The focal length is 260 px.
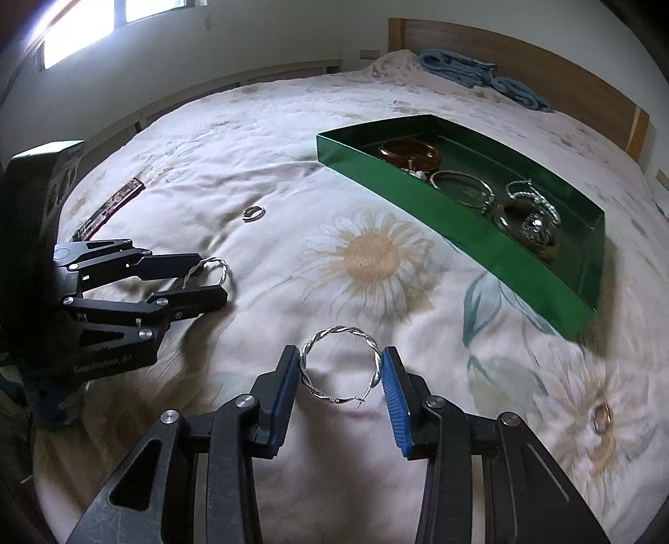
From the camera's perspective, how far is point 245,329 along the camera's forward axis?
0.14 meters

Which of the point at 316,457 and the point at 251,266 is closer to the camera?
the point at 316,457

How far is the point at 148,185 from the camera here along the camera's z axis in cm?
28.7

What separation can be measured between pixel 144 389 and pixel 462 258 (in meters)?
0.22

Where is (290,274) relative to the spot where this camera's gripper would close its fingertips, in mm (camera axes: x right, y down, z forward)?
(-32, -43, 31)

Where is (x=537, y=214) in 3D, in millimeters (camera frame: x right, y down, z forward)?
(190, -68, 189)

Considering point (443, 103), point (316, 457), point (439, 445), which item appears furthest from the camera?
point (443, 103)

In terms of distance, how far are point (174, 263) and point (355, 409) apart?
0.517ft

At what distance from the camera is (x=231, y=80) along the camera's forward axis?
1020 millimetres

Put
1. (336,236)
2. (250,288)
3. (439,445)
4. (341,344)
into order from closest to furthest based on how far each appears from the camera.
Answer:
1. (439,445)
2. (341,344)
3. (250,288)
4. (336,236)

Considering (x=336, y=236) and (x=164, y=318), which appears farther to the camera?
(x=336, y=236)

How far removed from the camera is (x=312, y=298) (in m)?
0.15

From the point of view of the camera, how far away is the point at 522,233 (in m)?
0.18

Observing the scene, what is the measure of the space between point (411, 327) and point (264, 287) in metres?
0.09

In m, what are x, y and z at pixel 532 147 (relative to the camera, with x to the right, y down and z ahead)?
(0.414, -0.298, 0.380)

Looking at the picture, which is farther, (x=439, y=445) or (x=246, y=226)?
(x=246, y=226)

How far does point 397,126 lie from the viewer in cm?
30.1

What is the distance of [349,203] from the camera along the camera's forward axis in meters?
0.21

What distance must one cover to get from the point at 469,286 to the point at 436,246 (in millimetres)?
39

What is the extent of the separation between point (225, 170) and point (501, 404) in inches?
13.46

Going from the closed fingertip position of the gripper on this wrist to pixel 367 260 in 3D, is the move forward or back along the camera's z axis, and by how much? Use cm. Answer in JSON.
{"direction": "forward", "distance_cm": 3.6}

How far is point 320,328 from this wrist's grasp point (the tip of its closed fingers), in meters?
0.02

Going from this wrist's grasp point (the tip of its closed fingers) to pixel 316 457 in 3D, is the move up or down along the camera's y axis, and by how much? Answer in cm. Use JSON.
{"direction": "down", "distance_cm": 4.0}

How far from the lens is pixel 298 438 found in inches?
4.02

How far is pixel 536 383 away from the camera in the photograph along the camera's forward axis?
0.11m

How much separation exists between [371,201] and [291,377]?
0.16m

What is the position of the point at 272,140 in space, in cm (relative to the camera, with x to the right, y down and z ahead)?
(-9.8, -20.7, 32.0)
